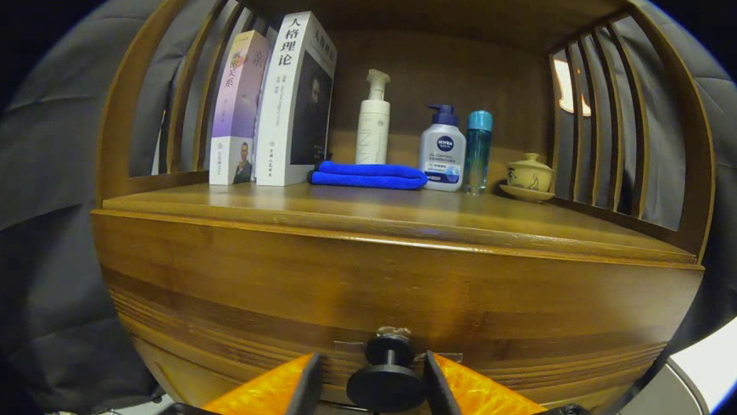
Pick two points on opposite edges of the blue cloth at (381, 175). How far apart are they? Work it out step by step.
Real size ≈ 13.7 cm
Edge pixels: (311, 172), (427, 178)
Apparent size = √((427 − 311)² + (178 − 172)²) = 116 px
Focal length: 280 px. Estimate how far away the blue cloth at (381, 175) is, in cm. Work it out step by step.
Distance = focal length × real size ÷ apparent size = 280 × 13.7 ÷ 116 = 33.1 cm
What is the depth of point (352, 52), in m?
0.395
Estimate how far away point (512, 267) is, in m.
0.122
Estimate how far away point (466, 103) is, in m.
0.417
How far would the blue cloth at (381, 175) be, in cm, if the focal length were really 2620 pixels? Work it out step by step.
Distance = focal length × real size ÷ apparent size = 2620 × 13.7 ÷ 116 = 309.4 cm
